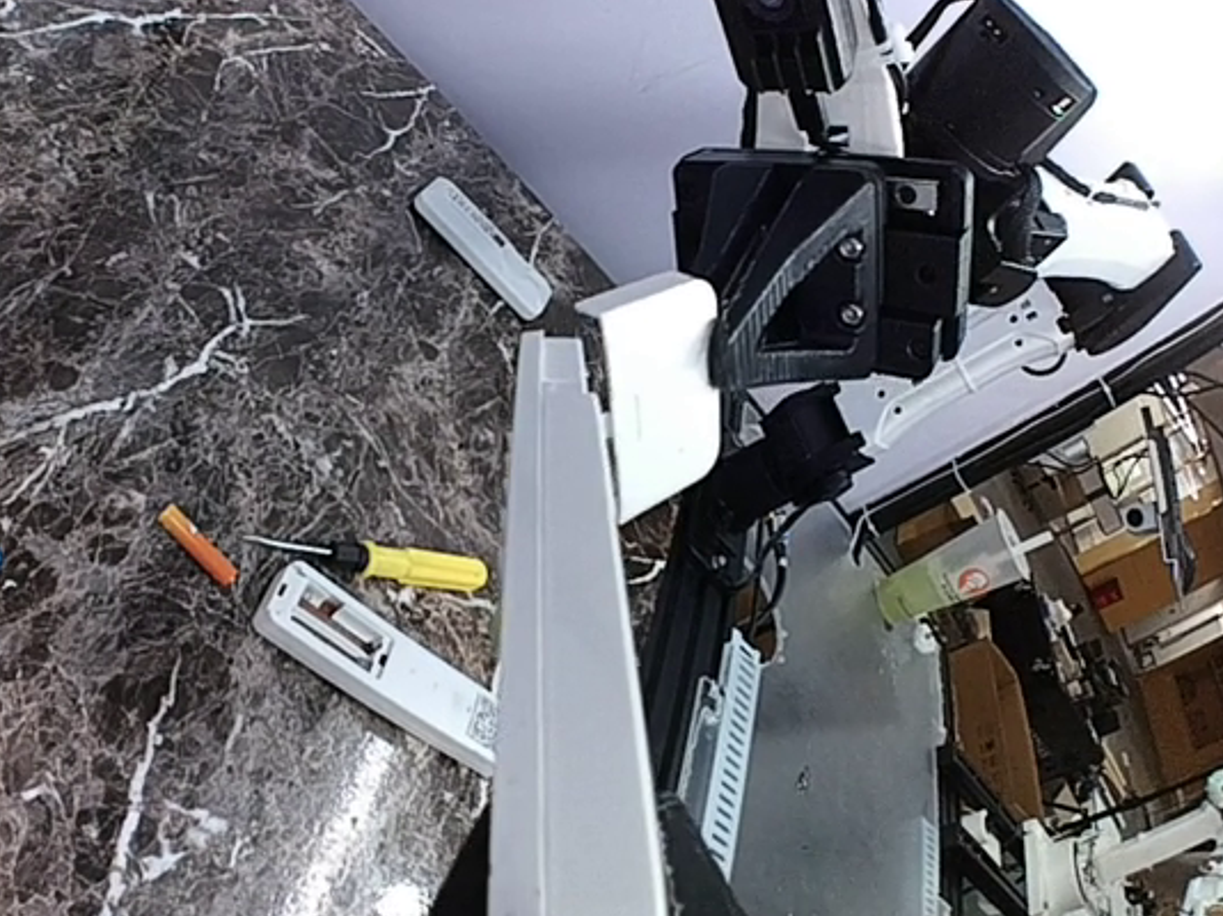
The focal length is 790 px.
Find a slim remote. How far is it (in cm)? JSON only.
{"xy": [443, 204], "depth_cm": 57.5}
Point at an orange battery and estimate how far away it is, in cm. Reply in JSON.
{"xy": [175, 518], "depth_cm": 31.2}
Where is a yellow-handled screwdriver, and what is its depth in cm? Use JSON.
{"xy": [417, 569], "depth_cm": 39.4}
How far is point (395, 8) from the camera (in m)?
0.743
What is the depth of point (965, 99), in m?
0.250
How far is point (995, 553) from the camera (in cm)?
78.1
